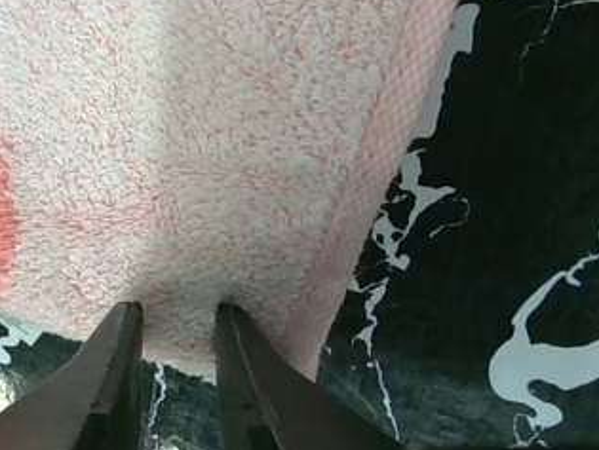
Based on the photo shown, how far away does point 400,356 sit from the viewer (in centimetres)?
15.4

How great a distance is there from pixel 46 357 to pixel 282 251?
0.07 meters

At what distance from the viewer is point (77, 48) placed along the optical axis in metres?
0.14

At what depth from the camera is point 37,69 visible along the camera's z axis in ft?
0.45

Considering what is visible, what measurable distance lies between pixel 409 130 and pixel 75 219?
67mm

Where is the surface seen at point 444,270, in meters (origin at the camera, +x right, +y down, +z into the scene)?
(0.027, 0.009, 0.146)

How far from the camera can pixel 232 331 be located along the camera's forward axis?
13.1cm

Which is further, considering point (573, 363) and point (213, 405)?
point (213, 405)

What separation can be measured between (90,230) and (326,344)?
0.178 feet

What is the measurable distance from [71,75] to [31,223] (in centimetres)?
3.2

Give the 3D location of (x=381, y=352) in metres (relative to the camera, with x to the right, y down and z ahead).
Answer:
(0.016, 0.026, 0.155)

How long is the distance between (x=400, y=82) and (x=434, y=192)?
22 millimetres

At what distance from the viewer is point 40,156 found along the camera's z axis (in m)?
0.14

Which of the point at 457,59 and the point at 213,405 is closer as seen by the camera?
the point at 457,59

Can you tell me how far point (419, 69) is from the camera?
0.13 m

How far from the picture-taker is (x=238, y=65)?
0.13m

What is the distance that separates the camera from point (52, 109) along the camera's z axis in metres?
0.14

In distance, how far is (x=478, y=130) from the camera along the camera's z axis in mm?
137

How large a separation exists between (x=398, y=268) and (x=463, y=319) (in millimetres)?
16

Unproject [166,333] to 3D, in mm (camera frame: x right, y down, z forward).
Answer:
(-29, 23, 157)

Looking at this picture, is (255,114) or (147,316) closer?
(255,114)
